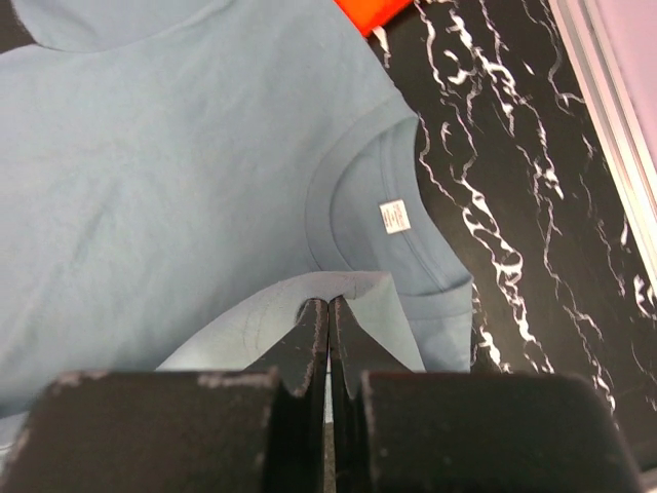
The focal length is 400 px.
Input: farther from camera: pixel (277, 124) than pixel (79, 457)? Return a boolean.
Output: True
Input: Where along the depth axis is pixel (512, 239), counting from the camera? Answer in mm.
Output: Estimated at 352 mm.
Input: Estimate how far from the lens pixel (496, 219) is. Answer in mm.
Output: 352 mm from the camera.
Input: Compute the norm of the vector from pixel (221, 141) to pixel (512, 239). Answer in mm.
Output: That's roughly 271 mm.
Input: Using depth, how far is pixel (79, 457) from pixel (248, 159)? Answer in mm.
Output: My estimate is 341 mm.
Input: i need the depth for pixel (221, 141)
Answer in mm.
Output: I'd estimate 353 mm.
